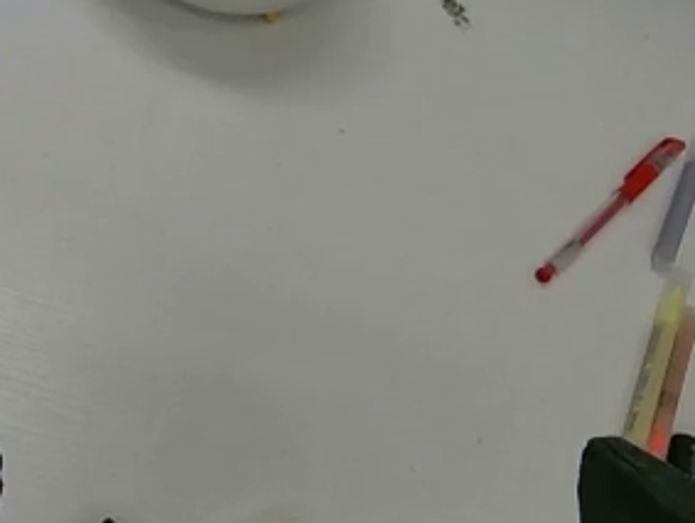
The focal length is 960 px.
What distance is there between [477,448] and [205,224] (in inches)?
6.26

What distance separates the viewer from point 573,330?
0.486m

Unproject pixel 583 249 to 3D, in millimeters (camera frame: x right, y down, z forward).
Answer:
(124, -6, 511)

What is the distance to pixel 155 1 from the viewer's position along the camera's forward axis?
18.17 inches

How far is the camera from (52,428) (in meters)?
0.360

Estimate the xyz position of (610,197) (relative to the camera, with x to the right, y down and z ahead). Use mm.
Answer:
(144, -34, 535)

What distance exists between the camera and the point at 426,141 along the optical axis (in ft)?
1.628

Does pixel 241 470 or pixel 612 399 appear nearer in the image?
pixel 241 470

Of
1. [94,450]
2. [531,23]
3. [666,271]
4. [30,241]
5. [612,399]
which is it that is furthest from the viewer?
[531,23]

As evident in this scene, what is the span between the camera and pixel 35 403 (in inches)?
14.21

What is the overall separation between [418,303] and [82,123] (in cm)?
17.2

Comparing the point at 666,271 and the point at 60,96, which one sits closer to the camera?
the point at 60,96

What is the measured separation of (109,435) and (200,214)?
4.28 inches

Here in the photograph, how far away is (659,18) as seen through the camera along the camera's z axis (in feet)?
2.027

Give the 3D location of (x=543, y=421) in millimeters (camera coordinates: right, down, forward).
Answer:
(94, 77, 457)

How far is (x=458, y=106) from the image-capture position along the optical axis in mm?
515

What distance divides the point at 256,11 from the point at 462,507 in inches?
9.84

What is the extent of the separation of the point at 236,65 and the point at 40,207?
4.91 inches

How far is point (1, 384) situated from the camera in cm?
35.9

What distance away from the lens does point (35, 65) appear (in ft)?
1.380

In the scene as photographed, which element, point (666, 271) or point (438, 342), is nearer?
point (438, 342)

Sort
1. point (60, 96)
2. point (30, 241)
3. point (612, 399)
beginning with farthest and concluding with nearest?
1. point (612, 399)
2. point (60, 96)
3. point (30, 241)

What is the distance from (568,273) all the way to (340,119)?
14.2 centimetres
